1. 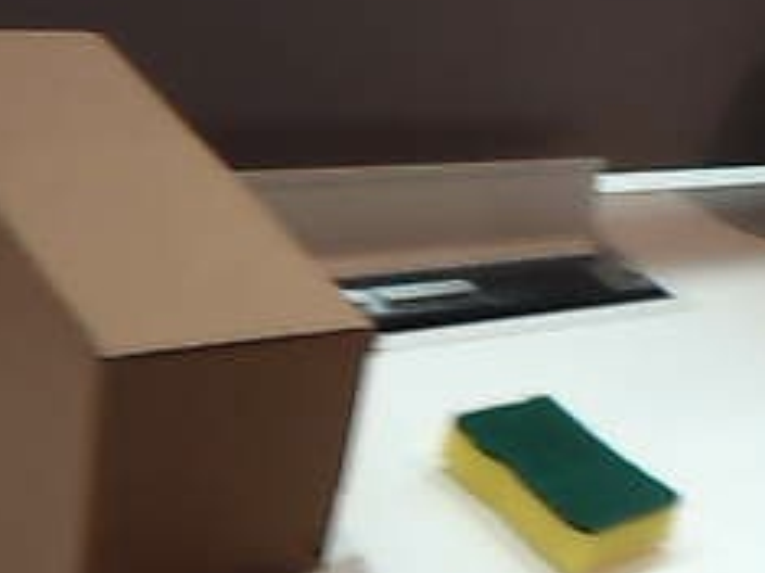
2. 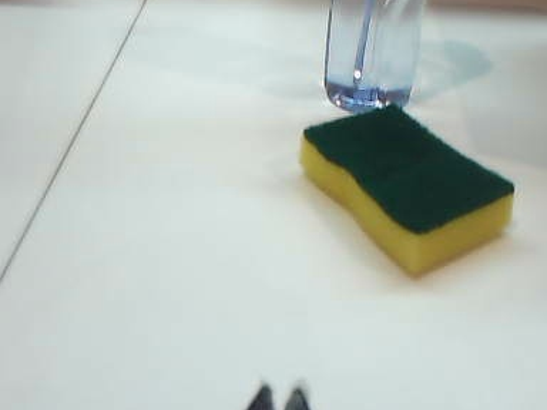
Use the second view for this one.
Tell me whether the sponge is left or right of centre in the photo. right
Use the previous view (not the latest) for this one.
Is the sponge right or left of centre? right
